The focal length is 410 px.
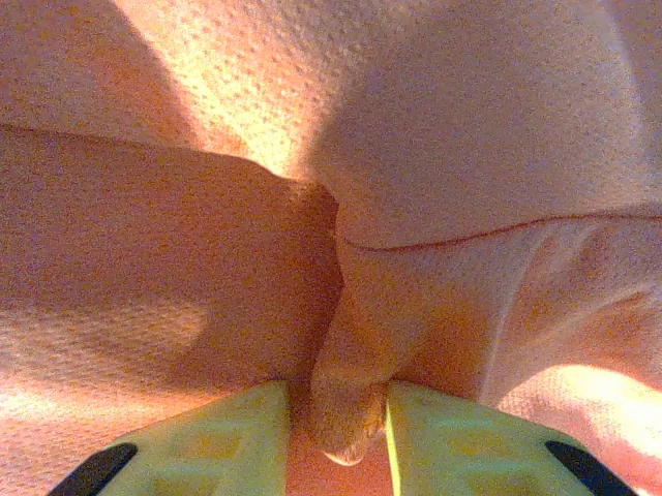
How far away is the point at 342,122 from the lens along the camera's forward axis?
7.1 cm

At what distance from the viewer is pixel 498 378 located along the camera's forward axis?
0.095 m

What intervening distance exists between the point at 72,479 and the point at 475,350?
73 mm

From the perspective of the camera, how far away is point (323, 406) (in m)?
0.088

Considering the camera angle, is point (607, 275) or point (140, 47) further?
point (607, 275)

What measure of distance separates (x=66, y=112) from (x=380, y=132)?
0.179ft

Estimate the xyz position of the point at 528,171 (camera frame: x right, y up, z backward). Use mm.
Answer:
(38, 16, -79)

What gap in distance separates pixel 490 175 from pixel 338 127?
0.031 meters

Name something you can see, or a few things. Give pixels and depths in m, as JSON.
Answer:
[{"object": "t-shirt", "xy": [357, 382], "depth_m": 0.087}]

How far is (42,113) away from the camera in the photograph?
0.226 ft

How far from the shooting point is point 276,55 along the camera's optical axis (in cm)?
6.4

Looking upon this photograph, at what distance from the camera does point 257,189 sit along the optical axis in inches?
3.20

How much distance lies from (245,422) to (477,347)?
48 millimetres

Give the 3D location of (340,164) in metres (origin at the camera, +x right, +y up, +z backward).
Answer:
(0.002, 0.016, -0.074)

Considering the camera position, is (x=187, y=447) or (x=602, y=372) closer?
(x=187, y=447)

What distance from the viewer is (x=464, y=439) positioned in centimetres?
6.8

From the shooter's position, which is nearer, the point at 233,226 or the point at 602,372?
the point at 233,226

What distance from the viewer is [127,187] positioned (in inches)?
2.99
